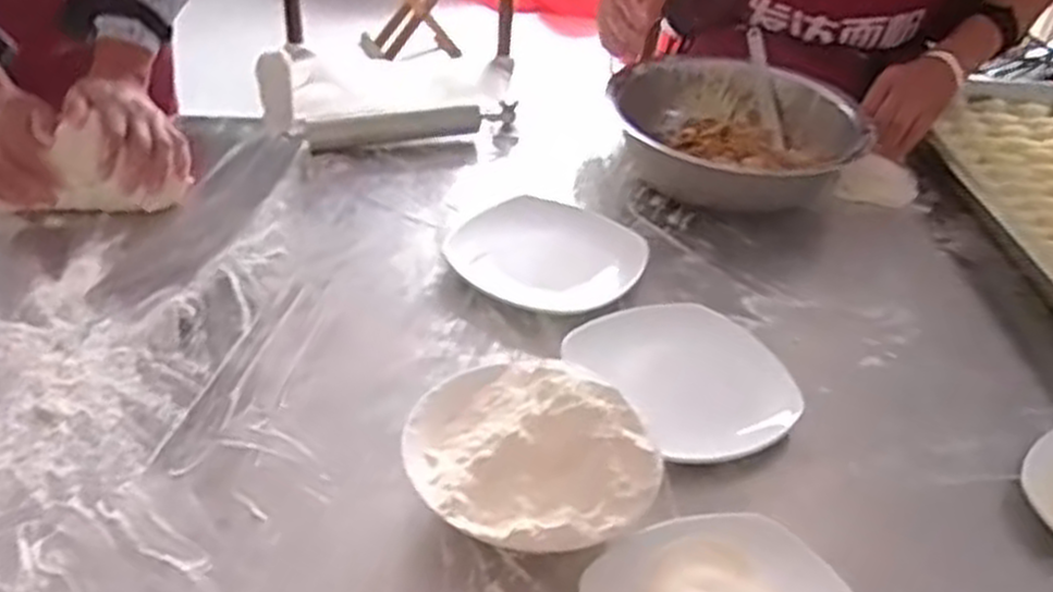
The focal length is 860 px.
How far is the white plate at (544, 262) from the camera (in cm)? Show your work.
Edges: (457, 227), (634, 286)
Physical span ≈ 18.1 cm
Span in pixels = √((634 - 457)² + (286 - 227)²) = 187 px
Distance = focal length × physical span / span in pixels = 860 × 18.1 / 187 = 83.2 cm
